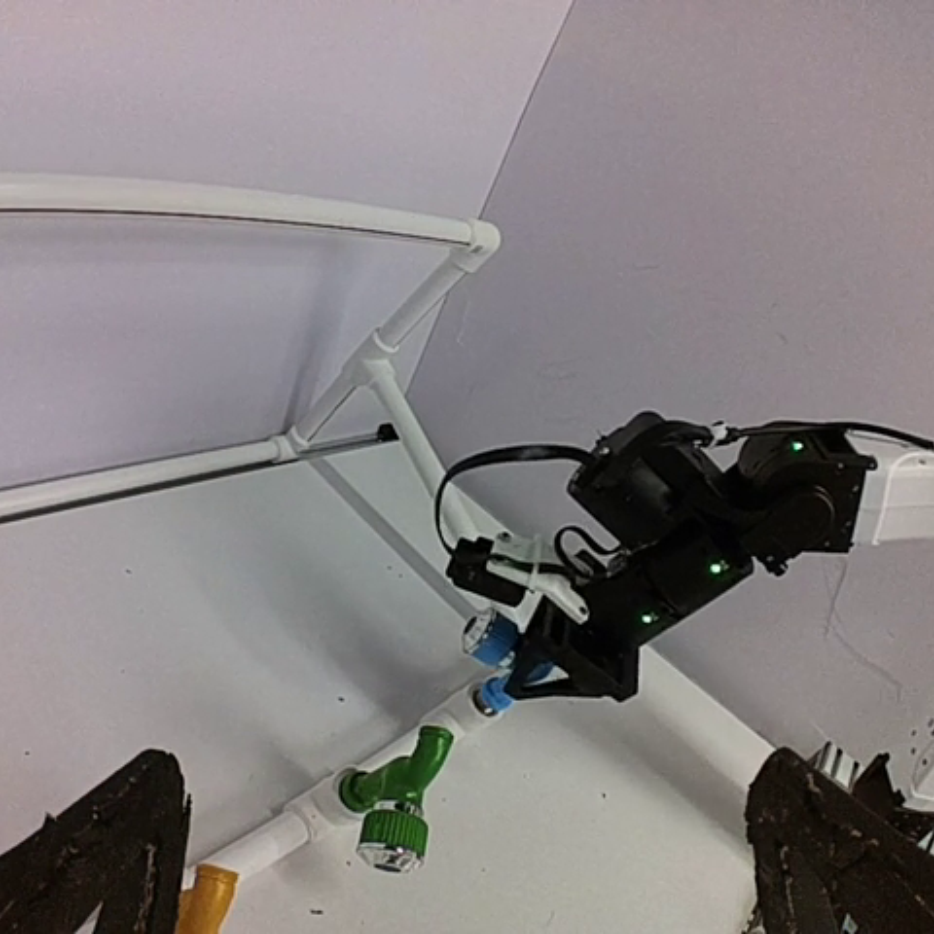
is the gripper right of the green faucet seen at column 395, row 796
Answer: yes
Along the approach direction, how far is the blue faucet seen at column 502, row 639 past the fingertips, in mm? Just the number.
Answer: 295
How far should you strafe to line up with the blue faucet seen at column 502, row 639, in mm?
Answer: right by 20
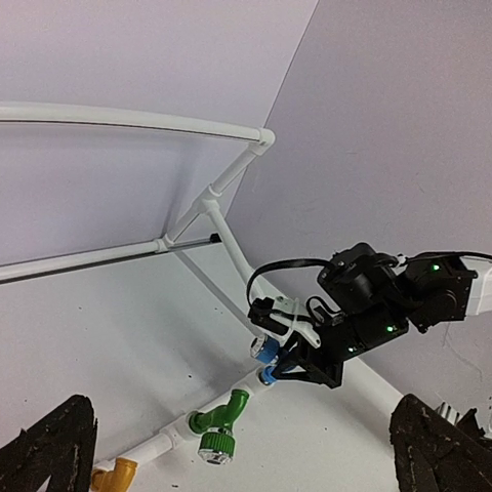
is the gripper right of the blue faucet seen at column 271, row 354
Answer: no
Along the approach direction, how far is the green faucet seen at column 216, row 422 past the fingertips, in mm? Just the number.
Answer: 167
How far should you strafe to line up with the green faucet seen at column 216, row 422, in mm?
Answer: left by 34
